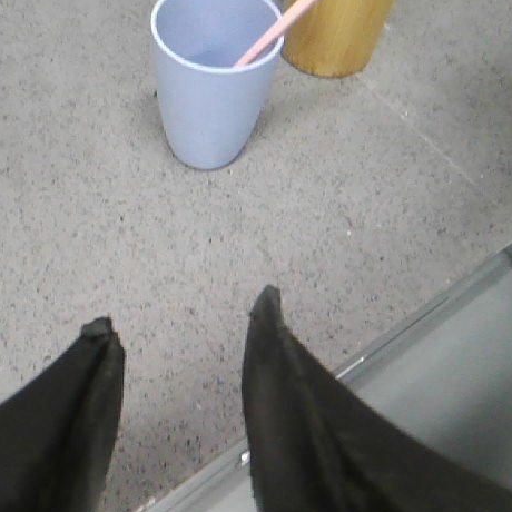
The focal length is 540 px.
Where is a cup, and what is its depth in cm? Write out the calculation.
Position in the image: (212, 99)
Opposite edges: (157, 80), (271, 80)
Size in the image = 271 - 157 = 114 px
Real size: about 6.8 cm
Distance = focal length * real size / size in the image = 540 * 6.8 / 114 = 32.2 cm
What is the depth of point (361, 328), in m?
0.339
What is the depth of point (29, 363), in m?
0.317
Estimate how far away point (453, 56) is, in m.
0.474
